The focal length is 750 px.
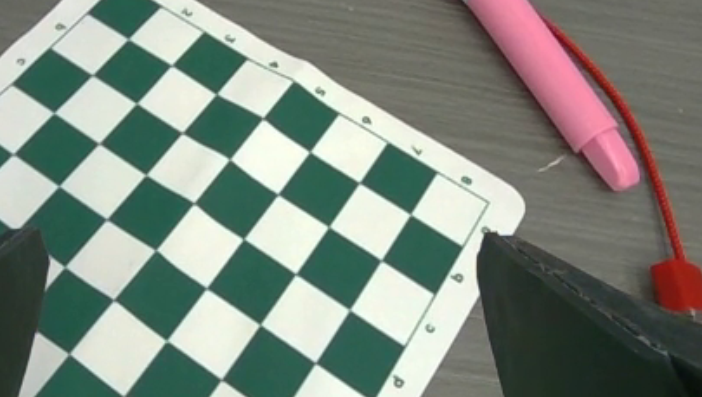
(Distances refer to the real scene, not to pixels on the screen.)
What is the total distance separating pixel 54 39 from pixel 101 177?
0.370 feet

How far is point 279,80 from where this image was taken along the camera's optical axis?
0.496m

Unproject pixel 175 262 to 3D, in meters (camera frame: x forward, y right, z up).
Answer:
(0.427, -0.102, -0.037)

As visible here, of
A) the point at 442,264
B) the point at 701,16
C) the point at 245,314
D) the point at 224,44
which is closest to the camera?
the point at 245,314

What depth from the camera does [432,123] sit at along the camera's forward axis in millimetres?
504

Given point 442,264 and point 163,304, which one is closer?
point 163,304

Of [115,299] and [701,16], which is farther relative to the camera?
[701,16]

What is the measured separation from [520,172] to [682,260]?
0.347 feet

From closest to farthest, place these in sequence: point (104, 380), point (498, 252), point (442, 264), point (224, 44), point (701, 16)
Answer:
1. point (498, 252)
2. point (104, 380)
3. point (442, 264)
4. point (224, 44)
5. point (701, 16)

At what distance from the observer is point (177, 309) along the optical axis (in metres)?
0.416

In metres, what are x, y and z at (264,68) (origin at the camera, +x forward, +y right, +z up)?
(0.499, -0.059, 0.088)

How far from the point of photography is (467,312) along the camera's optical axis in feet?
1.466

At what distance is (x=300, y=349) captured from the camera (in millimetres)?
419

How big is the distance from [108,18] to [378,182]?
0.217 metres

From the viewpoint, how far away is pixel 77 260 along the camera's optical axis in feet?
1.368

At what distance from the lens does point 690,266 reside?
46.2cm

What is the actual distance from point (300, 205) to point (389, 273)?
0.218 feet

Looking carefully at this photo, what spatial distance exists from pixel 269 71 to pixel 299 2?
67 millimetres

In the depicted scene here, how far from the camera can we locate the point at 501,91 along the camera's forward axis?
525 mm

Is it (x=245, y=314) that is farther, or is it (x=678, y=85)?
(x=678, y=85)

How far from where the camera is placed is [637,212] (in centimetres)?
49.9

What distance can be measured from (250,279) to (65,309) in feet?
0.343

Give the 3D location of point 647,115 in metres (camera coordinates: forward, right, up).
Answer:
(0.537, 0.203, 0.058)
